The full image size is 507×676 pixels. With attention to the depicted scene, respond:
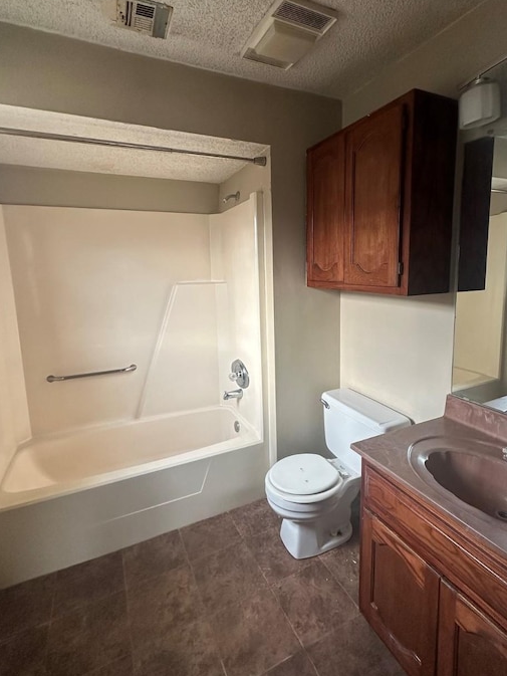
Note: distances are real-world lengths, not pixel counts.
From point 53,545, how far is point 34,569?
0.13 metres

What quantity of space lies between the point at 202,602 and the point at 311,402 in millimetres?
1146

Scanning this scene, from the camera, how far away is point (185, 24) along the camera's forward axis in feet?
4.23

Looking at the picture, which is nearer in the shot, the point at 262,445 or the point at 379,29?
the point at 379,29

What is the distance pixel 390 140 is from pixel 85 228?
6.82ft

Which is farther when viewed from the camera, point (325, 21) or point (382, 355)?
point (382, 355)

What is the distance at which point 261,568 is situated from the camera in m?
1.79

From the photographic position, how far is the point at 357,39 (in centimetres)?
137

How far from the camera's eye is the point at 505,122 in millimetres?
1166

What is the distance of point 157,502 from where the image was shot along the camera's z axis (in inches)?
78.6

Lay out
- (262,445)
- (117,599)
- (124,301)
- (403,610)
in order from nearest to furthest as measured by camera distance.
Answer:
(403,610)
(117,599)
(262,445)
(124,301)

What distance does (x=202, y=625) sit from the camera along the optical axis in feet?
5.07

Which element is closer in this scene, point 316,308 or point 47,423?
point 316,308

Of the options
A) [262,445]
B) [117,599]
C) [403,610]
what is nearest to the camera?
[403,610]

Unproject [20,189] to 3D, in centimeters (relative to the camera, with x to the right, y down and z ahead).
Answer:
(-153, -99, 220)

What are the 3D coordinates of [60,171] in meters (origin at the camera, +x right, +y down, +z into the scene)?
(-1.32, -1.16, 2.29)

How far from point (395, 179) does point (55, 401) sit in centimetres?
261

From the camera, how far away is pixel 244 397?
2.50m

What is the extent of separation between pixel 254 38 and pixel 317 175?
673 millimetres

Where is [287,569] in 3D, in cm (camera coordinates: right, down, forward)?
(18, 114, 177)

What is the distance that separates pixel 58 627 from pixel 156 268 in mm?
2092

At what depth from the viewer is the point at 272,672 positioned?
4.46ft

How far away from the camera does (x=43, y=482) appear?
7.70 ft
